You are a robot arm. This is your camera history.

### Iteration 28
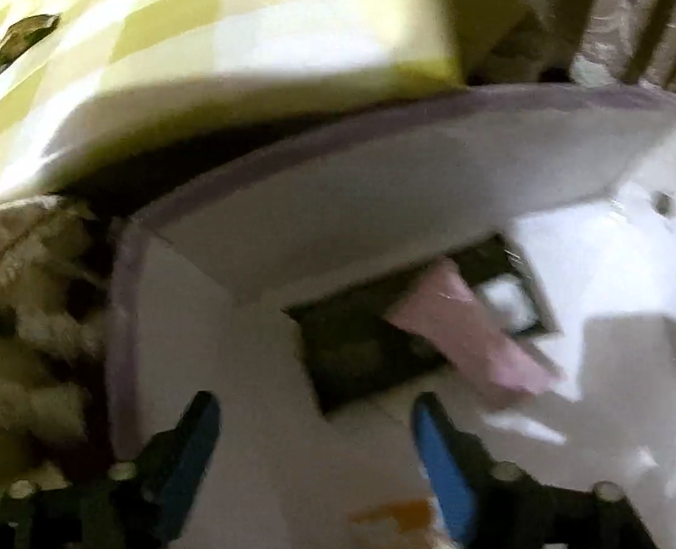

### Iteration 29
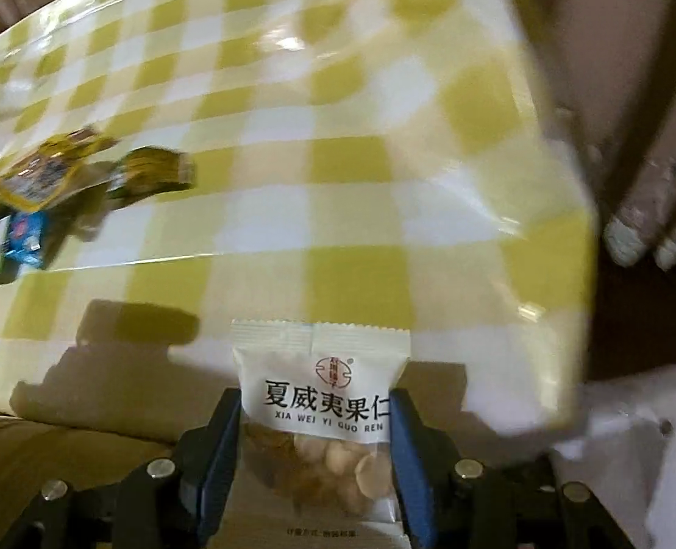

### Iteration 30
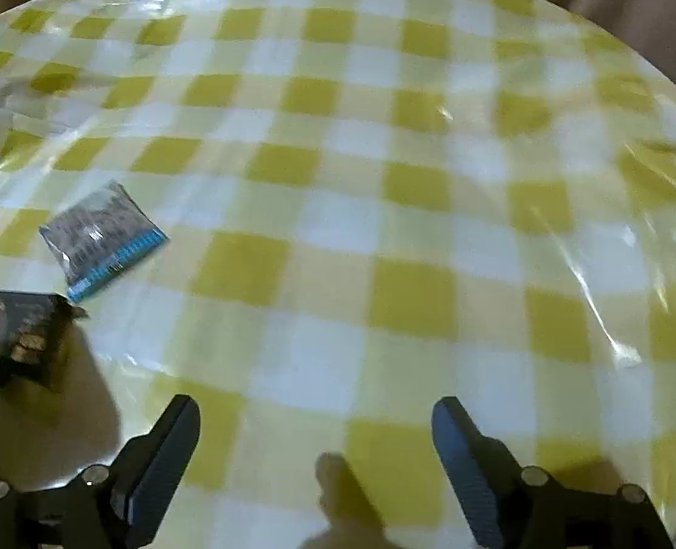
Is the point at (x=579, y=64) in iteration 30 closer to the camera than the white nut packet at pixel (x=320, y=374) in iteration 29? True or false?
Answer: false
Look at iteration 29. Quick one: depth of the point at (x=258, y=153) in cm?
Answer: 26.8 cm
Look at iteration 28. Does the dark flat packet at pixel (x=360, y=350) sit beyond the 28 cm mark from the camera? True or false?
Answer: false
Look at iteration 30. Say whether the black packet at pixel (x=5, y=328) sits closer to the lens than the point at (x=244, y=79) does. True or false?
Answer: true
